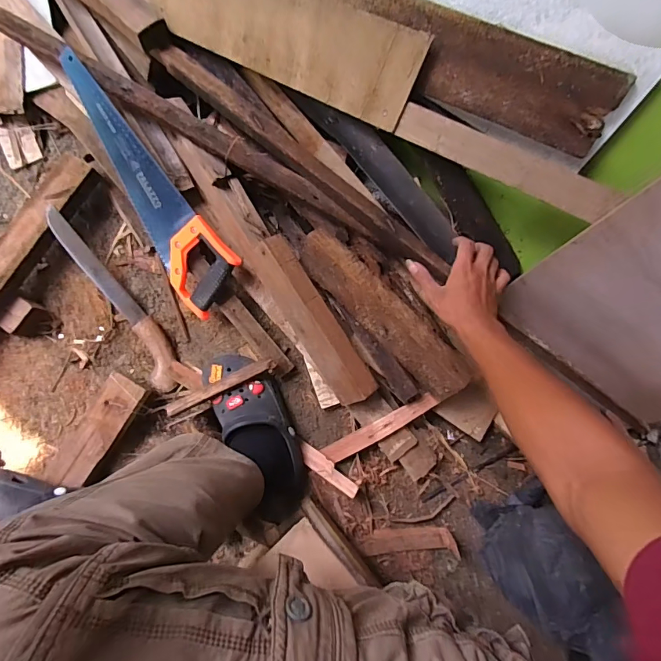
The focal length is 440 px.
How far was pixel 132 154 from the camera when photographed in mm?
659

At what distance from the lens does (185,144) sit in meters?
0.68

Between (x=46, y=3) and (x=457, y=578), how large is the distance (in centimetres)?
121.2

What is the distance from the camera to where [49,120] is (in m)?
0.79

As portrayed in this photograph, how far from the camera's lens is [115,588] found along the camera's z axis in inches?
11.21

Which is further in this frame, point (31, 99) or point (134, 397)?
point (31, 99)

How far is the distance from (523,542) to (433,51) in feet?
2.18

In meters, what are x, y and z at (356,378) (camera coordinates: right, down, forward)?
(0.039, 0.073, 0.667)

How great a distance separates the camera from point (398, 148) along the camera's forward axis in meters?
0.65

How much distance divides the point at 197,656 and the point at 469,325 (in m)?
0.43

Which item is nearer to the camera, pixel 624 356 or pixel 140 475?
pixel 140 475

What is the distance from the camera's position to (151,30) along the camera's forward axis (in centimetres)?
63.9

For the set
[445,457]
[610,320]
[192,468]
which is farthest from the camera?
[445,457]

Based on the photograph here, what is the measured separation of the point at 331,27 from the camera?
58.5cm

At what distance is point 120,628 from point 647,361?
74.1 cm

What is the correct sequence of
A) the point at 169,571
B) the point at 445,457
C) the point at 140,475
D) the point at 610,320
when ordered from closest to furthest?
the point at 169,571 < the point at 140,475 < the point at 610,320 < the point at 445,457

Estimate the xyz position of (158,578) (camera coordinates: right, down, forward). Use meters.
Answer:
(-0.121, 0.173, 0.301)

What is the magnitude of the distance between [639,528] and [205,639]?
296 mm

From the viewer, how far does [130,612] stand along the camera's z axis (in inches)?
10.88

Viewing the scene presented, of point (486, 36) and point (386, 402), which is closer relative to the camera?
point (486, 36)

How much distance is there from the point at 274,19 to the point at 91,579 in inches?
27.15

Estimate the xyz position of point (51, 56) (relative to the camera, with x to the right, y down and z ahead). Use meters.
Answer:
(-0.423, -0.417, 0.639)

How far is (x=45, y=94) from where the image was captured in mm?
774
